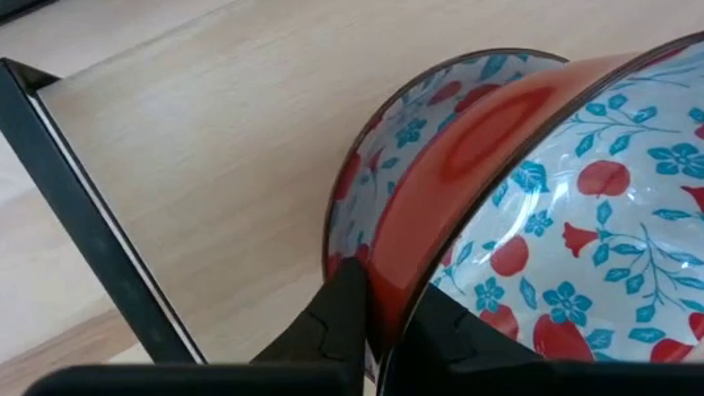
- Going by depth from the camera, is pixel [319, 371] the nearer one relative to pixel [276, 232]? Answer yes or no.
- yes
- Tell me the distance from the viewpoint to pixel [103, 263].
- 124 mm
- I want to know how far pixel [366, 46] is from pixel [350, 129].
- 32 mm
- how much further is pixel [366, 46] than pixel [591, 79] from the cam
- 87 mm
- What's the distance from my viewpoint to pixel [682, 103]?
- 119 mm
